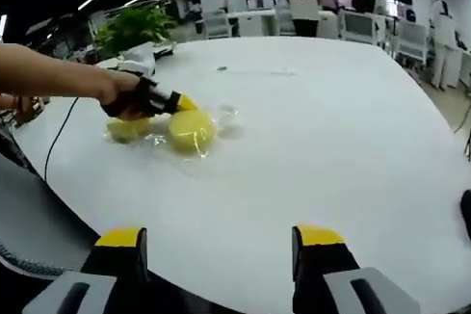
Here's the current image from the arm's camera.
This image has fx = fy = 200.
Of the statements the yellow silicone block at <192, 129> is nearer or the plant is nearer, regarding closeness to the lens, which one is an error?
the plant is nearer
Towing the plant and the yellow silicone block at <192, 129> away from the lens together, is the yellow silicone block at <192, 129> the trailing one?
yes
If detections are sorted by top-left-origin y in descending order, which comes first, the plant or the yellow silicone block at <192, 129>?
the yellow silicone block
If one were laid flat on top of the other, which could end up completely hidden from above, the plant or the yellow silicone block at <192, 129>?
the yellow silicone block
For a grab at the centre of this view, which way should the robot correct to get the plant, right or left?
left
